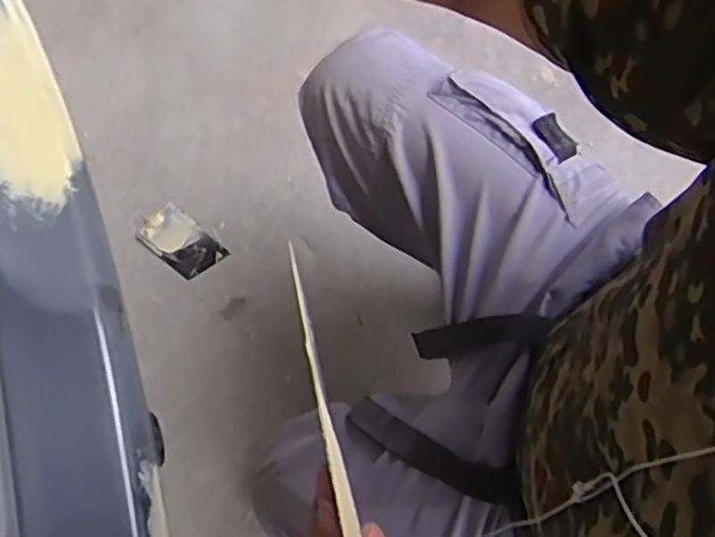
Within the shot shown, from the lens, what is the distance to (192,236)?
104.5cm

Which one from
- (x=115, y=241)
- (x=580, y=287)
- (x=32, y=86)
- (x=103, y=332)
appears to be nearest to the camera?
(x=103, y=332)

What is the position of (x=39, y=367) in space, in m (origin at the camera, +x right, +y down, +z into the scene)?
(-0.192, 0.060, 0.426)

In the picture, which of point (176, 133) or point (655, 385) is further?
point (176, 133)

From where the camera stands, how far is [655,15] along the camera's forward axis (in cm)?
29.4

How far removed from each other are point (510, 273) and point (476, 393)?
0.386 ft

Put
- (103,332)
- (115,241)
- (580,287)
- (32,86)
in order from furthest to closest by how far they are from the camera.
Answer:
(115,241) → (580,287) → (32,86) → (103,332)

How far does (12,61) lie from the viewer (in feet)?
1.603

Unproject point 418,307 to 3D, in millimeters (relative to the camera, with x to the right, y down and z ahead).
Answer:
(88, 56, 1019)

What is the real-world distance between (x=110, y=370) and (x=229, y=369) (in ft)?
1.875

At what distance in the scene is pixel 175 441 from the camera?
3.109ft

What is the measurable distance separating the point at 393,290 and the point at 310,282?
0.398ft

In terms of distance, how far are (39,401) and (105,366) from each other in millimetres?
42

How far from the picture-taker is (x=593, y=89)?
337 millimetres

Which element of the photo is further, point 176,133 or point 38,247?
point 176,133

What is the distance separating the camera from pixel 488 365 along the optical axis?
0.656 m

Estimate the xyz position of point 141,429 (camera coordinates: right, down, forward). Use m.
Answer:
(-0.134, 0.099, 0.436)

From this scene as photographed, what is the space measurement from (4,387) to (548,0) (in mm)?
366

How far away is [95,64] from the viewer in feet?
3.738

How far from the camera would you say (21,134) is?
47.4 centimetres

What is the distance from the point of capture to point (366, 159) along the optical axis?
0.697 m

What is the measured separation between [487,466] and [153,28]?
2.911 ft
